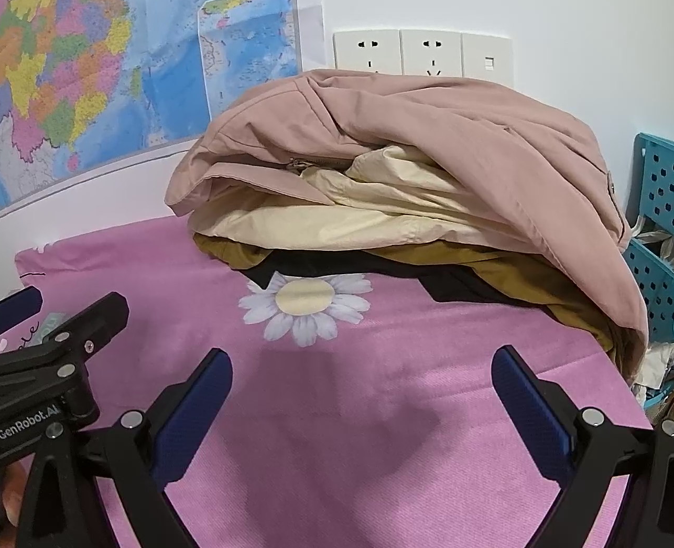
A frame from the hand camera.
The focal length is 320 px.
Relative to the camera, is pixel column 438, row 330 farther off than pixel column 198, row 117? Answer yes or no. no
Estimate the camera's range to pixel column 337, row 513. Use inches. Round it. 6 in
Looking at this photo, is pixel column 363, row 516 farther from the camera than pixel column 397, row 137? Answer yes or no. no
